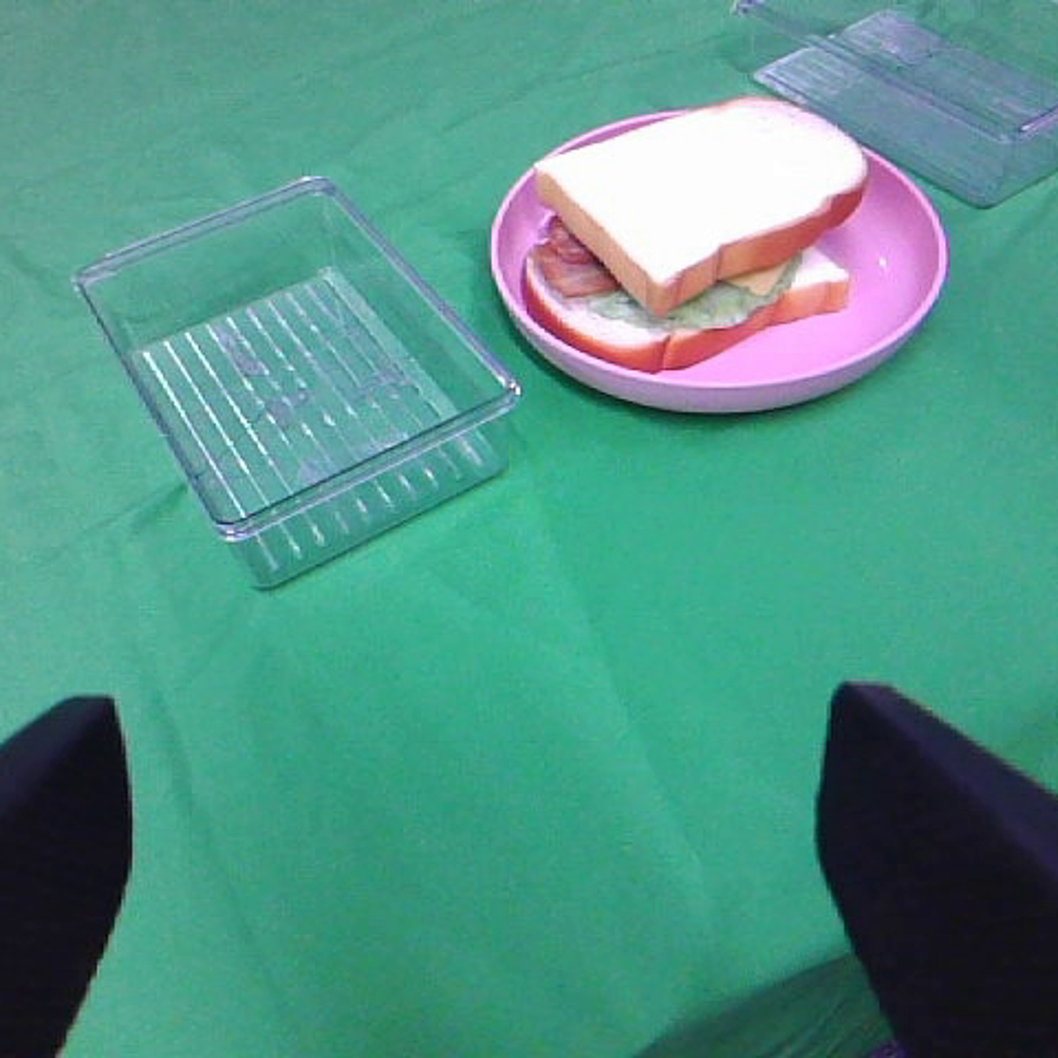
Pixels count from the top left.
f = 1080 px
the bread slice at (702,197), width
0.136 meters
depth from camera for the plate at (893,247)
0.528 meters
